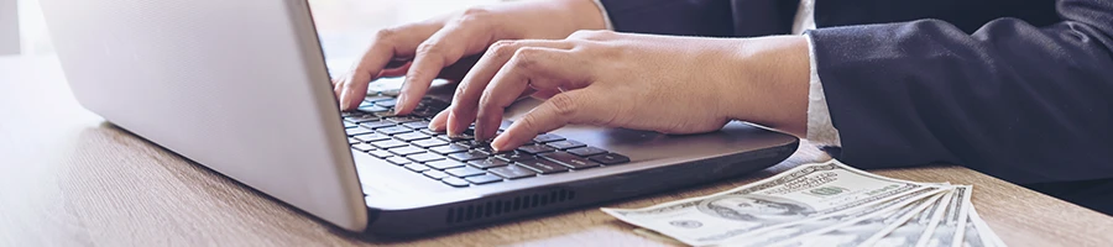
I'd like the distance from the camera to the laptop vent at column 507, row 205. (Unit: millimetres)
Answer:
763 mm
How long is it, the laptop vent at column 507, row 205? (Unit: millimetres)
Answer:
67 mm
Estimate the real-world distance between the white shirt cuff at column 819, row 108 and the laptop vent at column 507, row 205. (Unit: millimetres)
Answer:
260 mm
